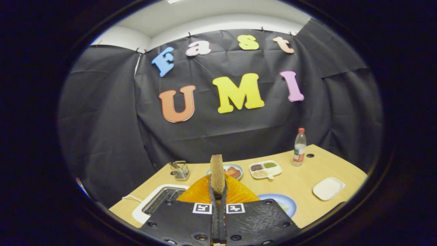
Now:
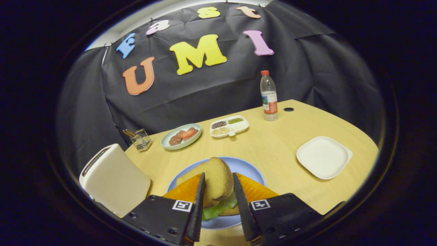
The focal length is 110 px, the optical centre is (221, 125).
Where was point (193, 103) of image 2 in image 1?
[230, 141]
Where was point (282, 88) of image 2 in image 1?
[305, 132]
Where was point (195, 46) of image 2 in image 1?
[237, 85]
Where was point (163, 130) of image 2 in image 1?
[196, 161]
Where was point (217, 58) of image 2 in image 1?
[256, 101]
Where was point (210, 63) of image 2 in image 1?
[249, 106]
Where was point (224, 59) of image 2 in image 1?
[262, 104]
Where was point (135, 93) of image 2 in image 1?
[171, 120]
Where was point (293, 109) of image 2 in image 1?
[313, 155]
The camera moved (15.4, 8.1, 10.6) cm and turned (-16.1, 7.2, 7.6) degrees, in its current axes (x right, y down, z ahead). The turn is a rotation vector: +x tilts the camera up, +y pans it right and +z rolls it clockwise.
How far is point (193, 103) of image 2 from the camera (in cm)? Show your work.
In image 1: (230, 141)
Lens distortion: too large to triangulate
Estimated depth ≈ 71.9 cm
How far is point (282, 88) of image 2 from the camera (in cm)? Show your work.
In image 1: (305, 132)
Lens distortion: too large to triangulate
Estimated depth ≈ 72.4 cm
